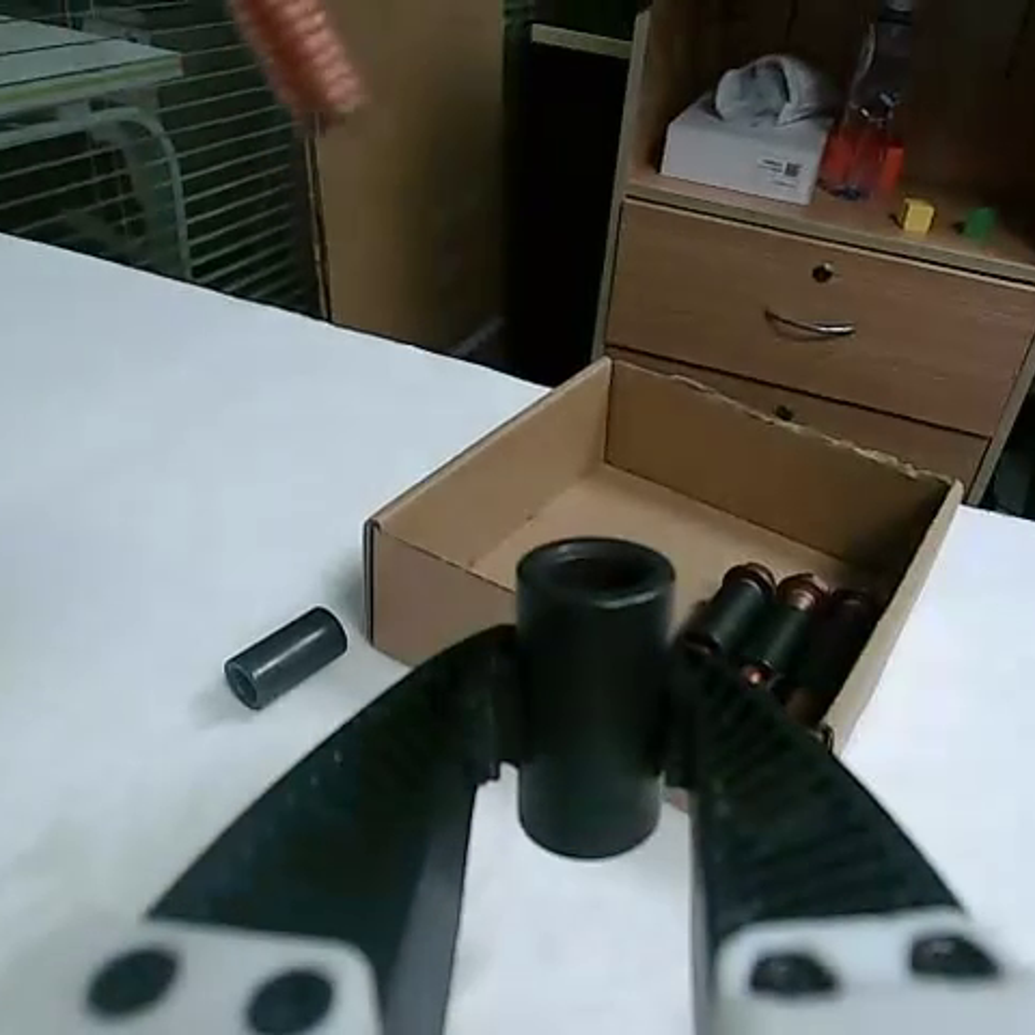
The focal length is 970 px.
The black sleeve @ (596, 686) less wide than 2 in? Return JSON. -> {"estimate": true}
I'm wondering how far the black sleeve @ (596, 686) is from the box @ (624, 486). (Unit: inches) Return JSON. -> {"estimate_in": 12}
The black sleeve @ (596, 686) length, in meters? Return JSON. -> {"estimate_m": 0.04}
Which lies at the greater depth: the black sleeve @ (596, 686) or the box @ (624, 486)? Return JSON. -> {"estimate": "box"}
